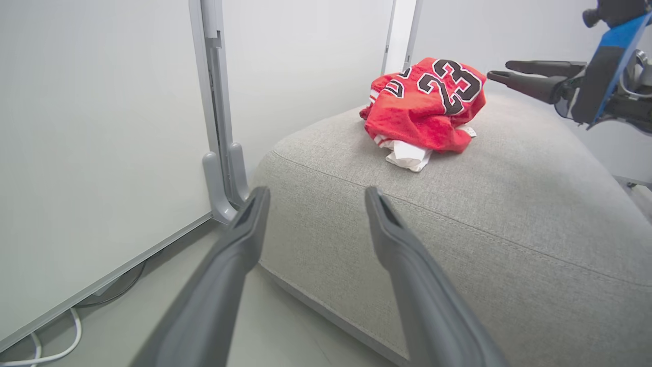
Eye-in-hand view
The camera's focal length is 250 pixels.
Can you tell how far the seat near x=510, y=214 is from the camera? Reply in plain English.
It's about 25.9 cm away.
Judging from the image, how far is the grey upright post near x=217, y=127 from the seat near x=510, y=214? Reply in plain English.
Looks like 60.3 cm.
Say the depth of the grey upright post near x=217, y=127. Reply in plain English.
61.1 cm, roughly.
